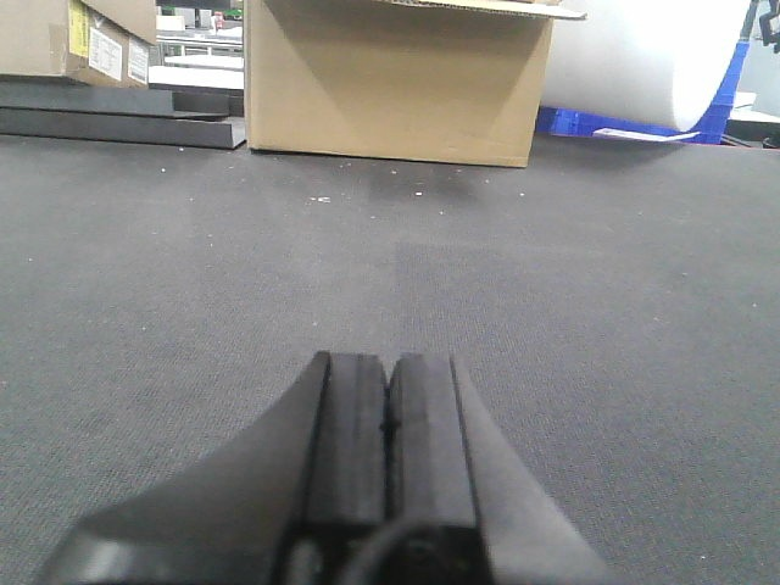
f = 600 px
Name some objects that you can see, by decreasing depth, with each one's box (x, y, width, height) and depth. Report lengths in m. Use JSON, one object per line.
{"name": "blue plastic crate", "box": [536, 41, 214, 103], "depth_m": 1.542}
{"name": "white plastic roll", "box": [542, 0, 208, 132], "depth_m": 0.983}
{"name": "brown cardboard box", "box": [0, 0, 156, 87], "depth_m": 0.903}
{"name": "brown cardboard box", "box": [245, 0, 340, 167], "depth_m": 0.897}

